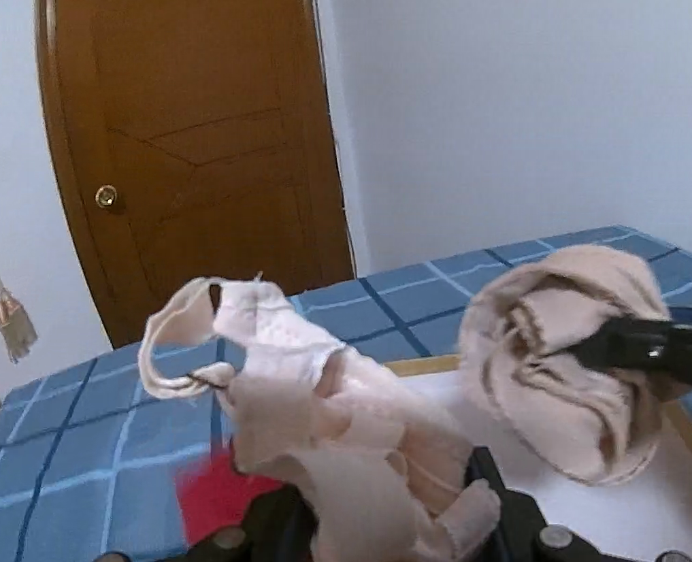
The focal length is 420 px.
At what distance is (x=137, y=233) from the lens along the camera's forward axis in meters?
1.129

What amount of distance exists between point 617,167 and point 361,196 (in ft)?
2.937

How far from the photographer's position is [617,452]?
14.2 centimetres

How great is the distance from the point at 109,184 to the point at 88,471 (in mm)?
979

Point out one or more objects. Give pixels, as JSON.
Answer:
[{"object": "pale pink lacy bra", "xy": [351, 433]}]

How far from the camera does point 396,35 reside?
3.390ft

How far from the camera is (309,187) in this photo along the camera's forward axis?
1.360 meters

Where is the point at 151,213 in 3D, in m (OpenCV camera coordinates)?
(-0.580, -0.217, 1.138)

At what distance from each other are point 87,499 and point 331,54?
4.508 feet

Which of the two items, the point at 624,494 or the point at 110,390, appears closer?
the point at 624,494

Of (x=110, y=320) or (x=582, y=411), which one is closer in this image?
(x=582, y=411)

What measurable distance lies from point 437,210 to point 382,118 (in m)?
0.342

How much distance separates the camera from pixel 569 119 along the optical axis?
729 mm

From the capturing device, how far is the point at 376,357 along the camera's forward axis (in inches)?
16.18

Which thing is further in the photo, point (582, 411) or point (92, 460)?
point (92, 460)

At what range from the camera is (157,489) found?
0.922 feet

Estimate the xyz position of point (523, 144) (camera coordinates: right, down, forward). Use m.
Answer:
(0.388, -0.324, 0.847)

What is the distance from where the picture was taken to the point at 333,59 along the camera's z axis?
126.4 cm
